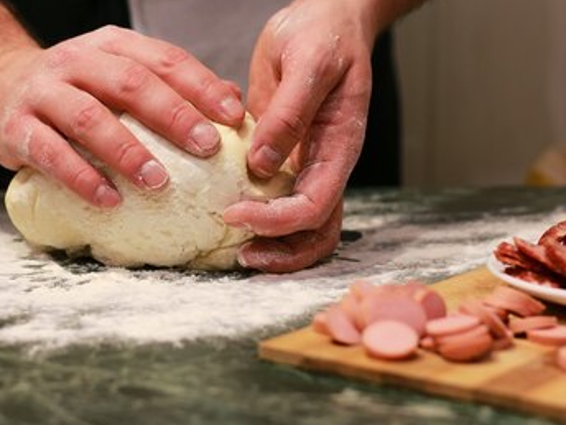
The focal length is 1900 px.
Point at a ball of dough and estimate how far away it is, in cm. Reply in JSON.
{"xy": [150, 213], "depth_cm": 119.7}
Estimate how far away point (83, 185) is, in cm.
118.8
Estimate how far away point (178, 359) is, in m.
1.001
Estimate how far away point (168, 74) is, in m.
1.200
